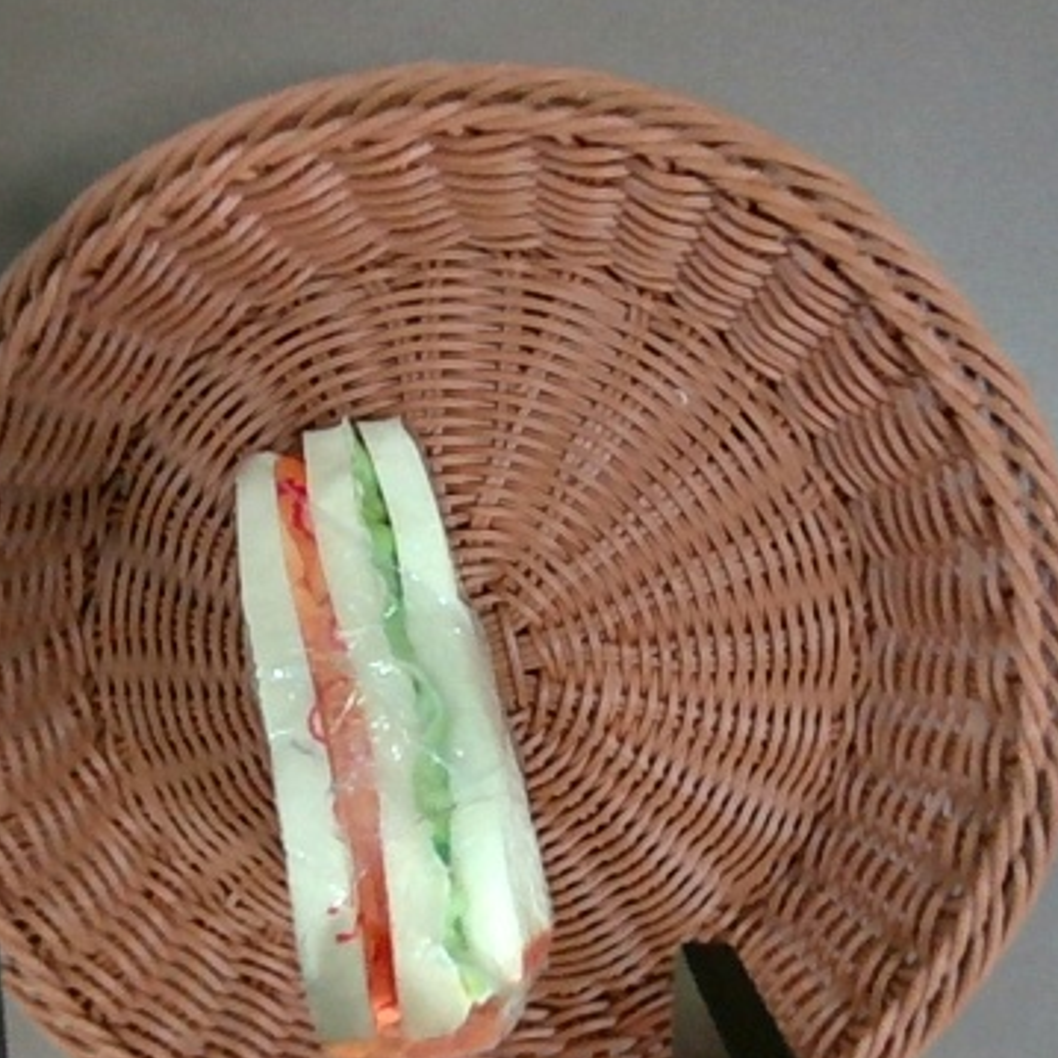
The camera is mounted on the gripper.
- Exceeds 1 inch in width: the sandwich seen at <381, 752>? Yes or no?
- Yes
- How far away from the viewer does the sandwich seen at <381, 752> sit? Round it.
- Roughly 24 centimetres
